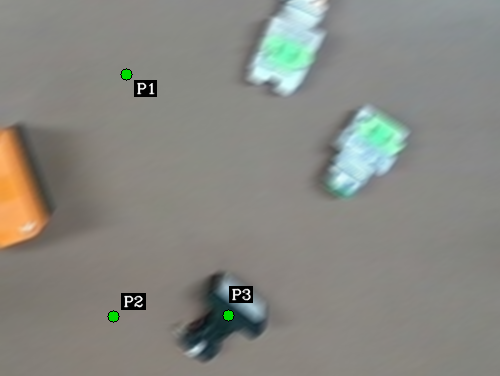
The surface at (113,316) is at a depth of 59.4 cm.
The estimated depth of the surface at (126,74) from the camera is 55.5 cm.
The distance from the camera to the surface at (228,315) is 56.8 cm.
